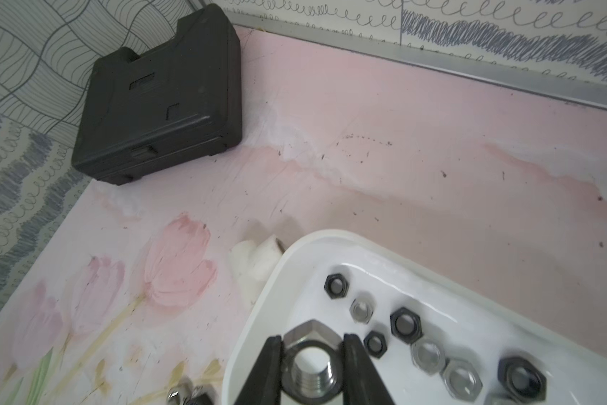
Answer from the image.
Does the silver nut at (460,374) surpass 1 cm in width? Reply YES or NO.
YES.
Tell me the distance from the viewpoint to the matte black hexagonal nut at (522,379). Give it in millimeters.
169 mm.
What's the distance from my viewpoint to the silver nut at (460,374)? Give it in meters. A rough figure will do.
0.19 m.
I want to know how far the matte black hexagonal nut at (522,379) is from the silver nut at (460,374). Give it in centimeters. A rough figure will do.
4 cm.
